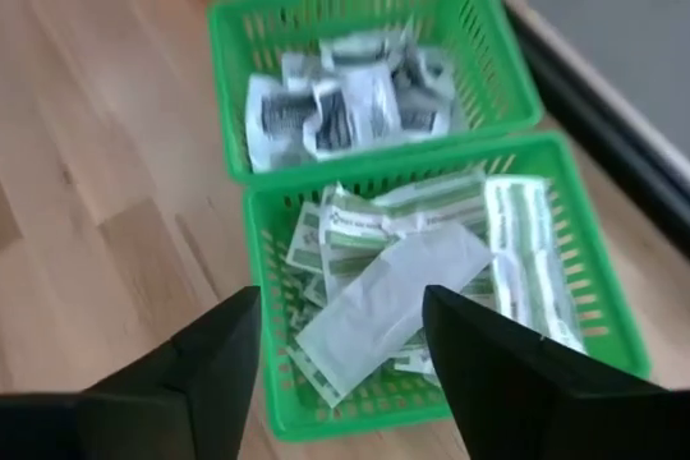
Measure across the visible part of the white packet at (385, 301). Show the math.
Real size: about 3.4 cm
Endpoints: (361, 275), (415, 333)
Size in pixels = sqrt((415 - 361)^2 + (333 - 275)^2) = 79 px
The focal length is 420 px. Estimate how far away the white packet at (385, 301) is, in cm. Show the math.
Depth = focal length * real size / size in pixels = 420 * 3.4 / 79 = 18.1 cm
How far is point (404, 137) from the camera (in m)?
0.210
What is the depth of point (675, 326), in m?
0.215
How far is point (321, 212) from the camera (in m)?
0.188
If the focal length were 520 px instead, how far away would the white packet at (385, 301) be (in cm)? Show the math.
Depth = focal length * real size / size in pixels = 520 * 3.4 / 79 = 22.4 cm
